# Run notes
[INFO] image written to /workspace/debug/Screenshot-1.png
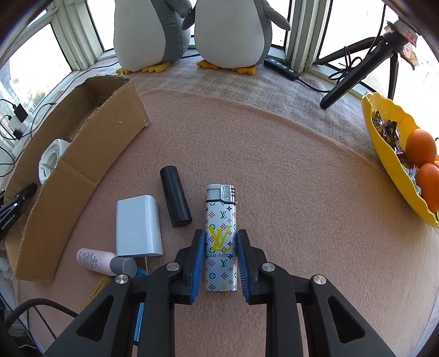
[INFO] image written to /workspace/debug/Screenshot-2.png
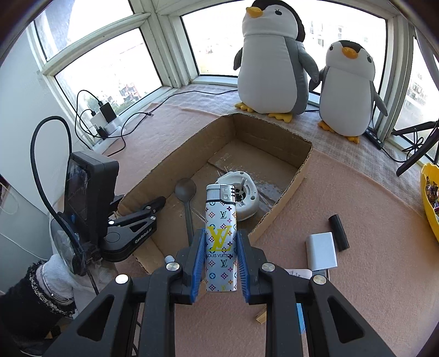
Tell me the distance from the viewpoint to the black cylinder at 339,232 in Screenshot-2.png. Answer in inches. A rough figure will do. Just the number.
7
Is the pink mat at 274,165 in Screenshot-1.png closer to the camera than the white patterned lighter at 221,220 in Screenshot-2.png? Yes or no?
no
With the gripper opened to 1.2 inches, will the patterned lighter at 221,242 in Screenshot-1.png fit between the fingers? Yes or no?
yes
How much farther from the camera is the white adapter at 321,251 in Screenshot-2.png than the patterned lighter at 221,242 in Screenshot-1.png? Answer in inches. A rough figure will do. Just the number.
2
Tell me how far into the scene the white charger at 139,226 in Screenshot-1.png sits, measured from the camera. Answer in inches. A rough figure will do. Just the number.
4
